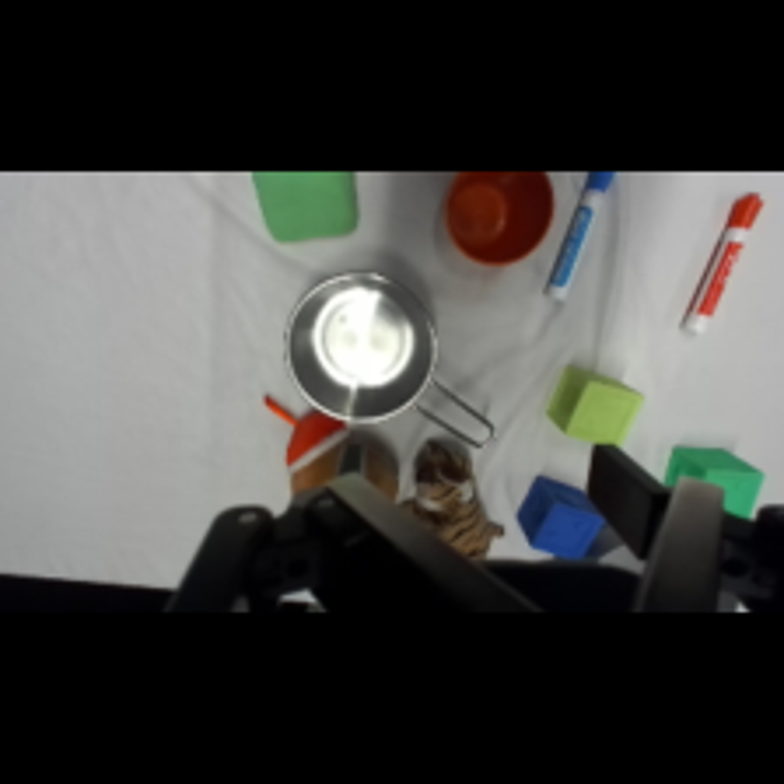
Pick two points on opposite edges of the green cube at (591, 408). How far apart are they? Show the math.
Physical size ≈ 5.9 cm
Edge pixels: (577, 438), (607, 379)
Size in the image = √((607 − 577)² + (438 − 379)²) = 66 px
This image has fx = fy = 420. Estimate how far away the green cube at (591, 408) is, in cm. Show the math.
Distance from the camera = focal length × physical size / size in the image = 420 × 5.9 / 66 = 37.5 cm
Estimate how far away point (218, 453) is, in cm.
44.2
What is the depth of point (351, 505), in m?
0.098
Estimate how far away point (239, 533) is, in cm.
9.5
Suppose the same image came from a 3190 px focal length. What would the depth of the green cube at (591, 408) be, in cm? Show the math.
Distance from the camera = focal length × physical size / size in the image = 3190 × 5.9 / 66 = 285.2 cm
